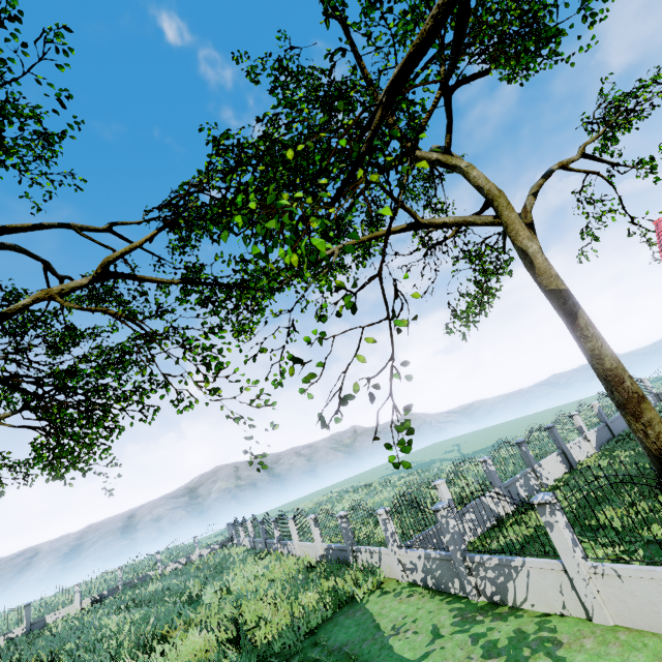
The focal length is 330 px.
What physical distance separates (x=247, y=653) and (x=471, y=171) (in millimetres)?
20970

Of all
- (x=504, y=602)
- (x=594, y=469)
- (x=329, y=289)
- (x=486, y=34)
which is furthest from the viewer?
(x=594, y=469)

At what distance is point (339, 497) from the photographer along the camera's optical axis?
131 ft

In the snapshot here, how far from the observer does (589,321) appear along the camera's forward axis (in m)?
13.2

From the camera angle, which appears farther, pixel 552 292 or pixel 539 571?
pixel 552 292

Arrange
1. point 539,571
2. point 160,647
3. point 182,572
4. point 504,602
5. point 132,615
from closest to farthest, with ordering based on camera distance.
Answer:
point 539,571 → point 504,602 → point 160,647 → point 132,615 → point 182,572

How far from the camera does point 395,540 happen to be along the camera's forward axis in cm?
1182

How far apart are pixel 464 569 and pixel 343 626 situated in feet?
13.3

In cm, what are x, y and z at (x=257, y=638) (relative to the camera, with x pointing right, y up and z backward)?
(-247, -1029, -1107)

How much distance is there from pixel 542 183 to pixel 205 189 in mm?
16404

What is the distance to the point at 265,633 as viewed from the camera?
11.3 meters

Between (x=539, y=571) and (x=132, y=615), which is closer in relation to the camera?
(x=539, y=571)

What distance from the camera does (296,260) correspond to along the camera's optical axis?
3.39 meters

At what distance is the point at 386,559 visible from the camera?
12.2 m

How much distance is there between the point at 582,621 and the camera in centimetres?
675

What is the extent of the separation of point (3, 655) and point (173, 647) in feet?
61.6

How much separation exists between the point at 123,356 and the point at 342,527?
21894mm

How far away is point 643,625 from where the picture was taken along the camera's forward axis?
6.02 meters

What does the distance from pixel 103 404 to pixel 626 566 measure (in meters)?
17.0

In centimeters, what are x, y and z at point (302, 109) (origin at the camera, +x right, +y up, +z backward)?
(-75, 587, -876)

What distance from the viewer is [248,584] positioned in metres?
16.5

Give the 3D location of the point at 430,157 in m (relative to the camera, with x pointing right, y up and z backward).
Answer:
(5.36, 9.30, -17.77)

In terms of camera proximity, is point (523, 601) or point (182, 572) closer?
point (523, 601)
